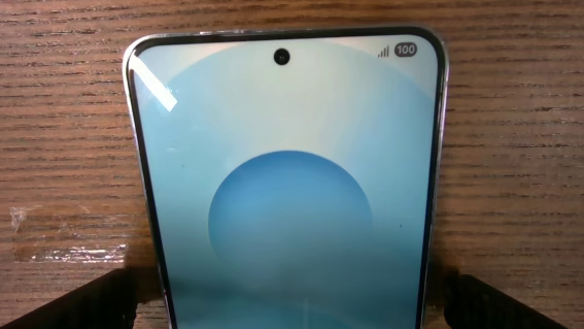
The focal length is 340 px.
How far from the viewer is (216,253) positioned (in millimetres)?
85

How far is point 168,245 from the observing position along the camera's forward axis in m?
0.085

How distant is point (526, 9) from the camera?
0.250ft

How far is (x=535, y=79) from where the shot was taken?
3.16 inches

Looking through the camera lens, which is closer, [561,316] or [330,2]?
[330,2]

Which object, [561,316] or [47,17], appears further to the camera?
[561,316]

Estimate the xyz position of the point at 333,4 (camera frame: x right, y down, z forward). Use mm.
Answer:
(9, -36, 76)

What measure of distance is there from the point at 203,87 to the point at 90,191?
4.5 cm

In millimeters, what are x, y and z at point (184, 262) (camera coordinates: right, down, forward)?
(-28, 25, 86)

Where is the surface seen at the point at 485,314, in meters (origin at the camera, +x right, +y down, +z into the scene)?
(0.047, 0.036, 0.079)

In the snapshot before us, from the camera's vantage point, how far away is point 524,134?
8.4cm

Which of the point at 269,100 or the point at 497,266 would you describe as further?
the point at 497,266

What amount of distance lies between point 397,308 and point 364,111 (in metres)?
0.055

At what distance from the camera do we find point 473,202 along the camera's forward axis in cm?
8.9

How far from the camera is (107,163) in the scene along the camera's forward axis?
0.088 meters

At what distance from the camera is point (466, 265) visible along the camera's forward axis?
0.311 feet

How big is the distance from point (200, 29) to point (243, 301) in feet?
0.228

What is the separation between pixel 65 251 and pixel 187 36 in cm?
7.0

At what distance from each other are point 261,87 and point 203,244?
4.2 centimetres

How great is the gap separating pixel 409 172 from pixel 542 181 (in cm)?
4.0

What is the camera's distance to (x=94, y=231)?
0.093 meters
